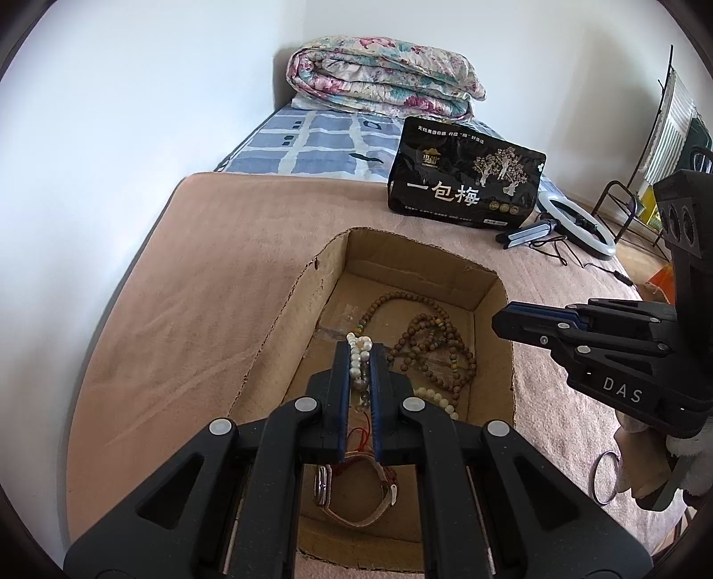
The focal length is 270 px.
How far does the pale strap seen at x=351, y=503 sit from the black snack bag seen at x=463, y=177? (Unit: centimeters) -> The distance is about 40.1 centimeters.
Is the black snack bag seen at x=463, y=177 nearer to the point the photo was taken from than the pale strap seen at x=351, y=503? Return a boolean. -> False
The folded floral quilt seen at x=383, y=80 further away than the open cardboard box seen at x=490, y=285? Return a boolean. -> True
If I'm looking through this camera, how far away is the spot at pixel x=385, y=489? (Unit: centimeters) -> 15.2 centimeters, roughly.
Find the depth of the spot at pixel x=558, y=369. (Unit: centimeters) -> Its depth is about 24.8 centimeters.
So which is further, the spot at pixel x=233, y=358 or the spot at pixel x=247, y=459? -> Probably the spot at pixel x=233, y=358.
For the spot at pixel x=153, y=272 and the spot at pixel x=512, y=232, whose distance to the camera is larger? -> I think the spot at pixel x=512, y=232.
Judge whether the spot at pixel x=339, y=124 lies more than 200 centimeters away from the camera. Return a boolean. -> False
